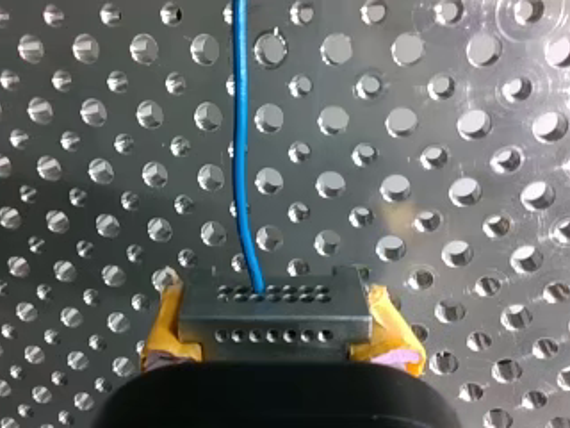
When the point at (161, 273) and the point at (467, 220) are compared by camera distance, the farther is the point at (161, 273).
Looking through the camera, the point at (433, 41) is about 0.152 m away.
From the lens, the point at (492, 204) is about 0.163 m away.
By my estimate, the point at (419, 314) is 0.179 m from the camera.
